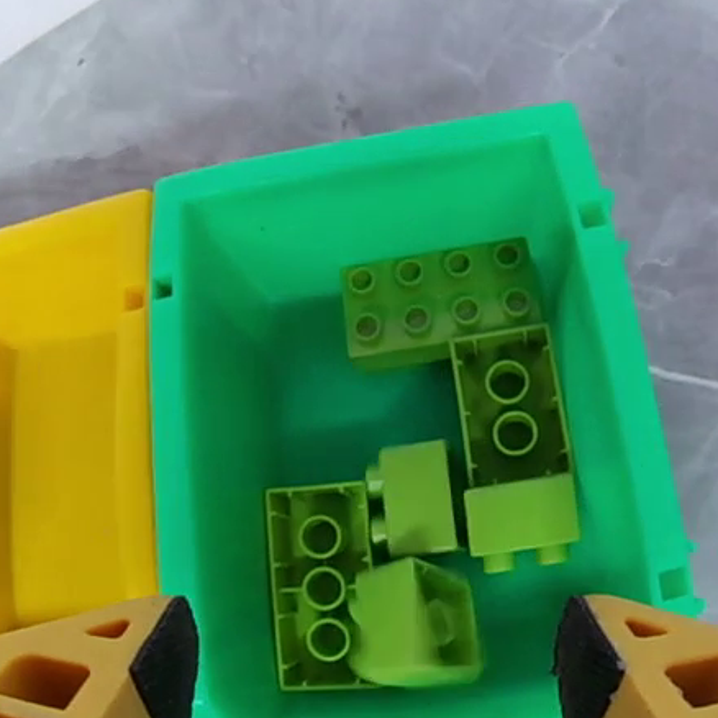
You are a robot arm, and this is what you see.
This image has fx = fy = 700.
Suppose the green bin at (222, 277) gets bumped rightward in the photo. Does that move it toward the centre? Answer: Yes
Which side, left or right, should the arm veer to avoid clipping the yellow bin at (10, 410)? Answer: Right
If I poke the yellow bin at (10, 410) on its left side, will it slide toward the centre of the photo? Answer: Yes
